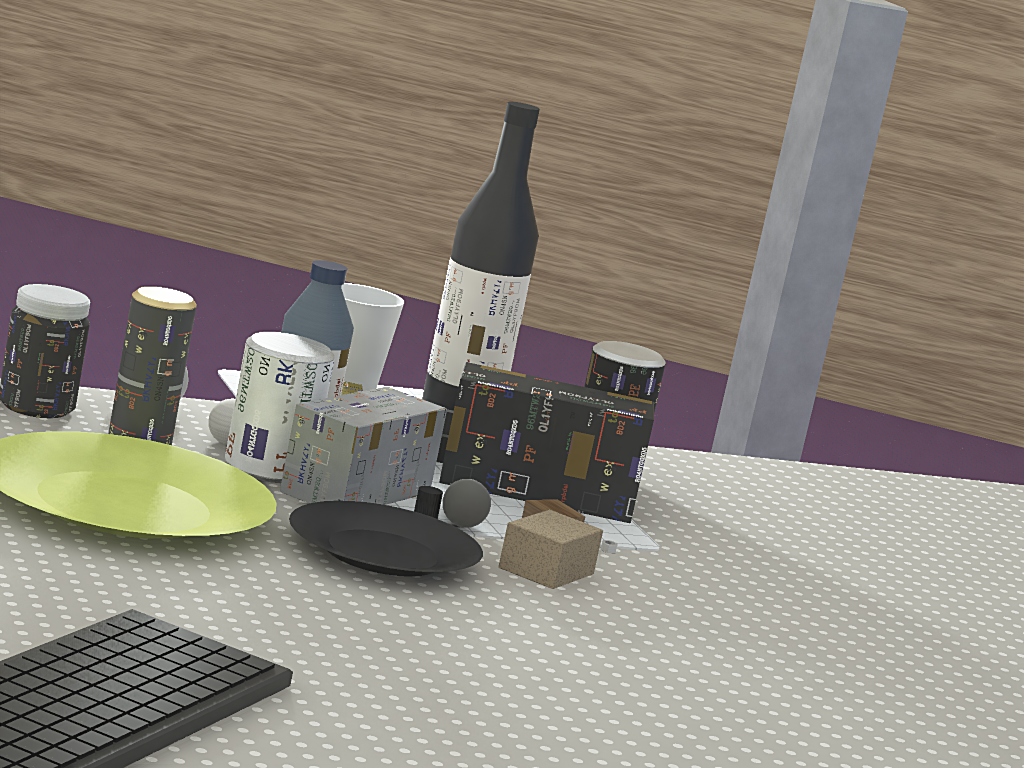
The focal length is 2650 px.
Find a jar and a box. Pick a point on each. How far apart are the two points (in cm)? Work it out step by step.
Jar: pixel (45, 351), depth ≈ 220.2 cm
Box: pixel (548, 441), depth ≈ 225.4 cm
Gap in the image plane ≈ 42.6 cm
Depth gap = 225.4 - 220.2 = 5.2 cm
Total distance = sqrt(gap in the image plane^2 + depth gap^2) = sqrt(42.6^2 + 5.2^2) = 42.9 cm
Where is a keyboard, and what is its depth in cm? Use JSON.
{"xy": [122, 692], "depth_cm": 165.3}
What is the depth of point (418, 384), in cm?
508.4
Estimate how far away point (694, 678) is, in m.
1.935
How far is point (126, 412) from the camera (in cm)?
216.2
